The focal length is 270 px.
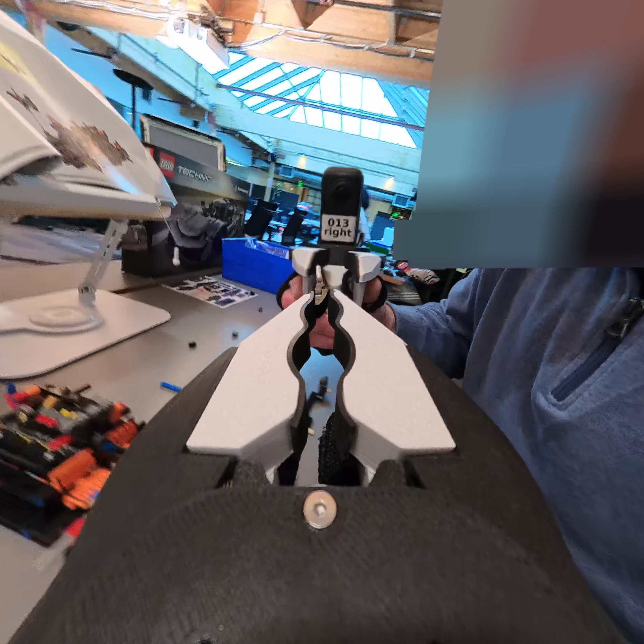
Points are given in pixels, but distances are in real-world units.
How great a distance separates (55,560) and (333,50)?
5.199 metres

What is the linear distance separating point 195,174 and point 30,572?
67.5 cm

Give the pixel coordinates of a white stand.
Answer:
[69,320]

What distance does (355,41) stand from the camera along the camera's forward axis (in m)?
3.577

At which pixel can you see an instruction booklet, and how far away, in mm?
[69,139], 298 mm

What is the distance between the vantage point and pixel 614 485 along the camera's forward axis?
0.566 ft

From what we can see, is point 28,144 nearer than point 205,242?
Yes

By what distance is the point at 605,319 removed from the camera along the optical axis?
0.206m

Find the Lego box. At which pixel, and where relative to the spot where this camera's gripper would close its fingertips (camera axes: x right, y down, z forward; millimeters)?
[195,195], offset (-297, -281, 482)

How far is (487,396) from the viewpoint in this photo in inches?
11.68

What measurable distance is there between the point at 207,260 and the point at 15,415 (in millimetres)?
618

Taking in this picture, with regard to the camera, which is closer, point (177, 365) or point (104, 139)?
point (177, 365)

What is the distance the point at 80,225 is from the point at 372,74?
4.477 meters

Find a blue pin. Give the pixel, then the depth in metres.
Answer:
[170, 386], 0.298 metres

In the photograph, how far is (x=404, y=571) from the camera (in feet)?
0.138

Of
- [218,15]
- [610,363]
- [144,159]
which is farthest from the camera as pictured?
[218,15]

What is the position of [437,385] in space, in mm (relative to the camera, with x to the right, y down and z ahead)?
(34, 19, 79)

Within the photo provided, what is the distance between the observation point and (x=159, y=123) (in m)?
0.824

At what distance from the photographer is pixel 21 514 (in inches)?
6.30

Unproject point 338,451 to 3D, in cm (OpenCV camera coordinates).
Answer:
(1.5, 11.9, 24.9)

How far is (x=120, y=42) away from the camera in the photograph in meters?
4.786
